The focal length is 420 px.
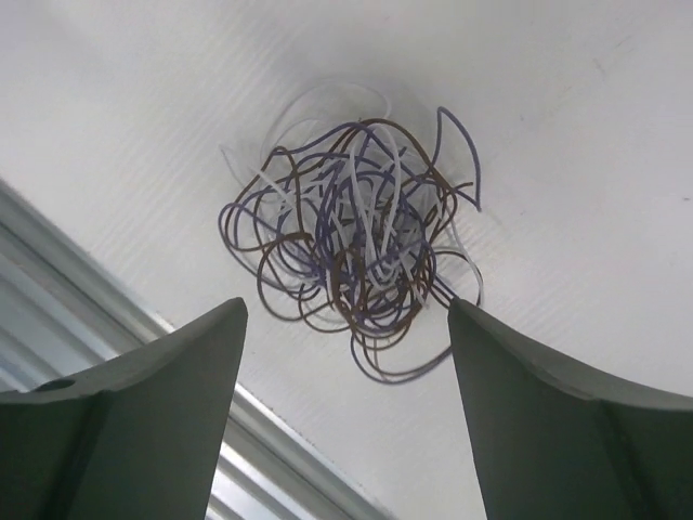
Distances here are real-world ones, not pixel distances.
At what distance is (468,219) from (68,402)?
208mm

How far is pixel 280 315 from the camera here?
0.823 ft

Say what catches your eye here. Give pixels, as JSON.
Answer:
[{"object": "cables", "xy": [352, 255]}]

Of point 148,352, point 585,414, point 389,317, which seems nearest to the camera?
point 585,414

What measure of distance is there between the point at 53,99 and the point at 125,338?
14.2 cm

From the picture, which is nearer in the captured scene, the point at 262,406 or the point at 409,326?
the point at 409,326

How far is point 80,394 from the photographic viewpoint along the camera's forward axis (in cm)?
6.7

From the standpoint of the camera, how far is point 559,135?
22.3 centimetres

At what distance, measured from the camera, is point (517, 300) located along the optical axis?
24.5 cm

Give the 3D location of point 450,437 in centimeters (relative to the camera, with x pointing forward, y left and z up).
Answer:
(27.0, -6.5, -11.4)

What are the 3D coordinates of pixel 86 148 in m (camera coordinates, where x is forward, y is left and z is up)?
(0.229, 0.145, 0.060)

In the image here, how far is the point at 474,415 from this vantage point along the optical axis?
12.2cm

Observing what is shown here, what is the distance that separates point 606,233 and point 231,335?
0.692 feet

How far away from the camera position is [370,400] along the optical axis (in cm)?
26.4

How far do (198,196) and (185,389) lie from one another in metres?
0.157

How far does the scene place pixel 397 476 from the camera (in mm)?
278

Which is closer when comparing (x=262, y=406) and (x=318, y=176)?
(x=318, y=176)

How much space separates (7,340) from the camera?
0.258 m
